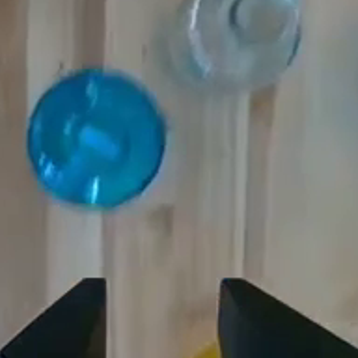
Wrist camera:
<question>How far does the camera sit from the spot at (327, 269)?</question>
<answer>Somewhere near 39.1 cm.</answer>
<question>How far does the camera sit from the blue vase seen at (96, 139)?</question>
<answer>Somewhere near 26.2 cm.</answer>
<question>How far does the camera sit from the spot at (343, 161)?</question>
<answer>Somewhere near 38.8 cm.</answer>
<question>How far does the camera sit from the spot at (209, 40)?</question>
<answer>Somewhere near 27.8 cm.</answer>
